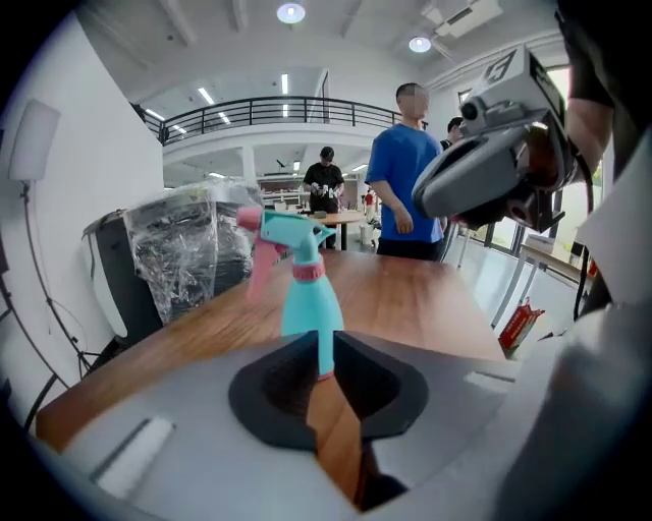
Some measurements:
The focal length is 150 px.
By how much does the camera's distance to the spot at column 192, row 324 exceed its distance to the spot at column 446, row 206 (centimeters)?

around 14.9 centimetres

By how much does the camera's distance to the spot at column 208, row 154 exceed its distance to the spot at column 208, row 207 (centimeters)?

around 241.6 centimetres

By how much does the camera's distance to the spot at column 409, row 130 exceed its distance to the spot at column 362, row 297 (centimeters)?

around 20.9 centimetres

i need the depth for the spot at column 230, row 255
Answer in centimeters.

around 50.5 centimetres

